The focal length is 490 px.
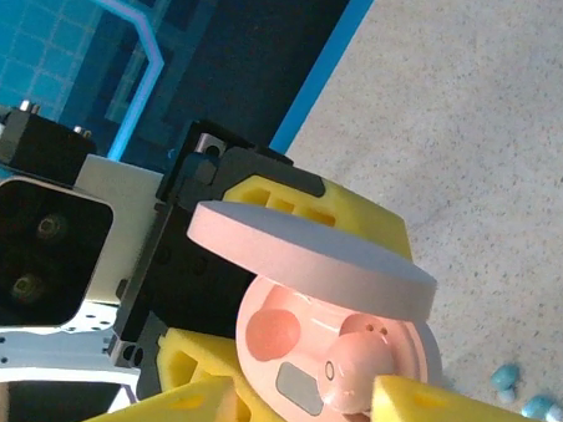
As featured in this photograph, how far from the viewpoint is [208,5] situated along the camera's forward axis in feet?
2.23

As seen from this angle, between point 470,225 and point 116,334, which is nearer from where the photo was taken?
point 116,334

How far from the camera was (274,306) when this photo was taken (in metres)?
0.13

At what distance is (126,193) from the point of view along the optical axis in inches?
6.94

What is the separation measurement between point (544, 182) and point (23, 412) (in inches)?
92.63

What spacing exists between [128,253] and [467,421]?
14.1 centimetres

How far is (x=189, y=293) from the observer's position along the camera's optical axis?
0.580 feet

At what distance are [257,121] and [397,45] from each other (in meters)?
0.27

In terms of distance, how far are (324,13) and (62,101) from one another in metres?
0.40

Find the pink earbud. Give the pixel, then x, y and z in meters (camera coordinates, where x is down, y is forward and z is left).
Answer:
[351,370], at (0.035, 0.107, -0.016)

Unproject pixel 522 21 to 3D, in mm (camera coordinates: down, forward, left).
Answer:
(-182, 461, -232)

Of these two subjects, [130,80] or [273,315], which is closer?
[273,315]

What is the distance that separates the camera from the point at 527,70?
440 mm

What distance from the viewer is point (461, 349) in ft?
1.34

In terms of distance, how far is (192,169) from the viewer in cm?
16.7

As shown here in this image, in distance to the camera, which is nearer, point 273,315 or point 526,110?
point 273,315

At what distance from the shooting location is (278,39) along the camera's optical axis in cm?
73.7

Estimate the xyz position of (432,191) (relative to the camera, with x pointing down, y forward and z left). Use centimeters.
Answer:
(-2.0, 48.9, -15.3)
